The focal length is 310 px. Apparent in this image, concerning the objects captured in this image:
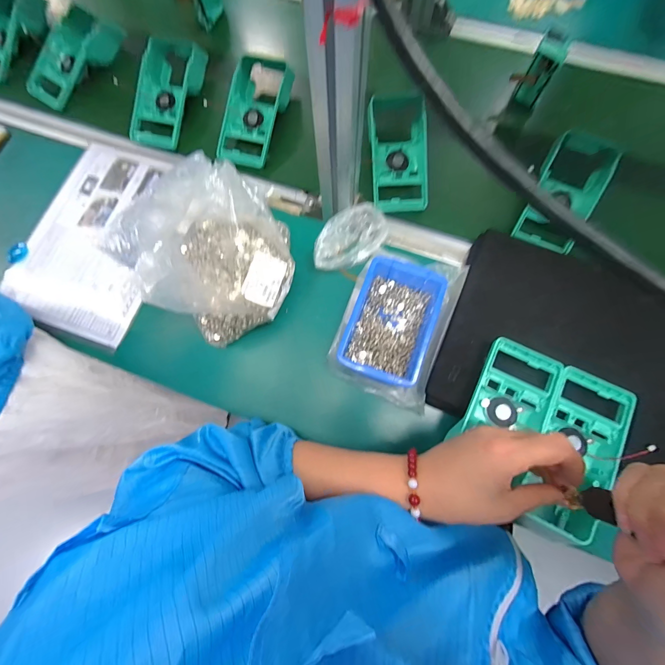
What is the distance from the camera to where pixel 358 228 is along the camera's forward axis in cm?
42.1

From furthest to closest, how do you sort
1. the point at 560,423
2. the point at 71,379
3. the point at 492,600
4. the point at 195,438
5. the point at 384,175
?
the point at 384,175 → the point at 71,379 → the point at 560,423 → the point at 195,438 → the point at 492,600

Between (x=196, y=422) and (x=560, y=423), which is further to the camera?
(x=196, y=422)

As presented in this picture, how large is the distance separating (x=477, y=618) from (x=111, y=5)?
1.733 meters

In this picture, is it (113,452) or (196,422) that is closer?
(113,452)

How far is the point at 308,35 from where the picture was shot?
0.751ft

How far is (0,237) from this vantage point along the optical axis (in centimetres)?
49.3

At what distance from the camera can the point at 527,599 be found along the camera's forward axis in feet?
0.834

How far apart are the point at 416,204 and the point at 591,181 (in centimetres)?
25.2

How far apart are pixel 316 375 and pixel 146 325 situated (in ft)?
0.923

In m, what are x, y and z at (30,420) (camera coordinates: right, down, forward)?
(-0.363, 0.105, 0.370)

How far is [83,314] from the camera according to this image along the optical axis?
444mm

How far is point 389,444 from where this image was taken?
534 millimetres

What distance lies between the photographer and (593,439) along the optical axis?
0.344 m

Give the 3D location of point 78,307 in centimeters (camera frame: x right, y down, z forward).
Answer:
(-36.9, -3.7, 44.7)

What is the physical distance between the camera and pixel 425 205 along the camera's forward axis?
0.462 m

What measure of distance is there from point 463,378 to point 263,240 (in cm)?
29.9

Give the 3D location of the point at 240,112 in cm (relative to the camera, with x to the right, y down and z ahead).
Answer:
(-15.0, -36.0, 50.4)

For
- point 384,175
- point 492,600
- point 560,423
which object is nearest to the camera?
point 492,600

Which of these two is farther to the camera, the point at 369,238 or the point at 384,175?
the point at 384,175

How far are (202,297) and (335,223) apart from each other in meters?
0.197

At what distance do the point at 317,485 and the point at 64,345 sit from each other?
39.0 centimetres

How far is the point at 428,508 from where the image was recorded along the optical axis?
26.1cm
